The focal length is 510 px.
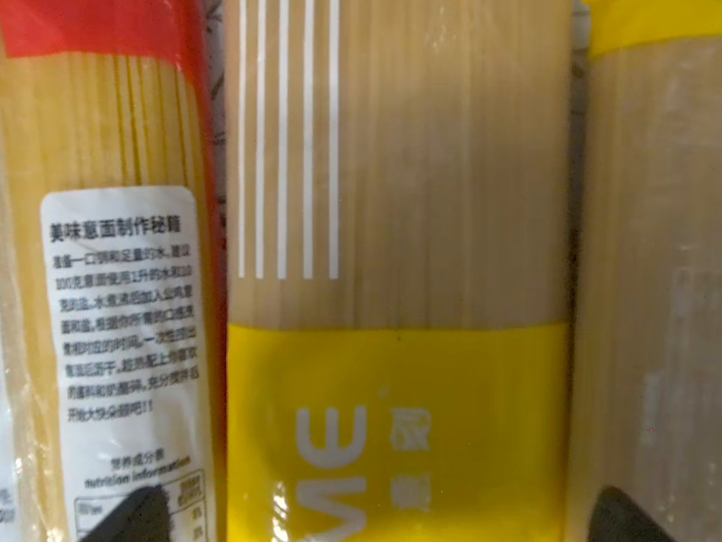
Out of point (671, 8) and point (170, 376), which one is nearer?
point (671, 8)

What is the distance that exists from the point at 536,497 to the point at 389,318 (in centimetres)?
5.2

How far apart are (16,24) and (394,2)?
0.273 feet

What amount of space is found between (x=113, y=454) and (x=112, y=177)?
5.8 centimetres

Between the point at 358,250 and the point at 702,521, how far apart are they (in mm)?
89

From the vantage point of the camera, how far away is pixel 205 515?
0.129m

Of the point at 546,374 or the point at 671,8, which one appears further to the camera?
the point at 546,374

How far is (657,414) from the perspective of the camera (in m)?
0.108

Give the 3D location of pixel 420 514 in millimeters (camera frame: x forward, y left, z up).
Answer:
(119, -13, -50)

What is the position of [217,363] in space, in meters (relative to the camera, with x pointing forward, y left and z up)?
(0.132, 0.036, -0.021)

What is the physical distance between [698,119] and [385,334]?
7.7cm

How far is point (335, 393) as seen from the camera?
117 mm

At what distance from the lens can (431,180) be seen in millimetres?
114

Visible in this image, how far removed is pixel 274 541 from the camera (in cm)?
12.0

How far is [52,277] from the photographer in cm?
11.7

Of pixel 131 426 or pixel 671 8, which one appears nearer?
pixel 671 8

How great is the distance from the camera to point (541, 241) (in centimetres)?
11.7

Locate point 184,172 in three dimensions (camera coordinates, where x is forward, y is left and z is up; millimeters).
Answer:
(125, 43, 23)

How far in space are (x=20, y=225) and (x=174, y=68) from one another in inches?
1.90

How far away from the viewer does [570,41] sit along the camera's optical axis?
11.9 centimetres

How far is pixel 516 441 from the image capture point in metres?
0.119
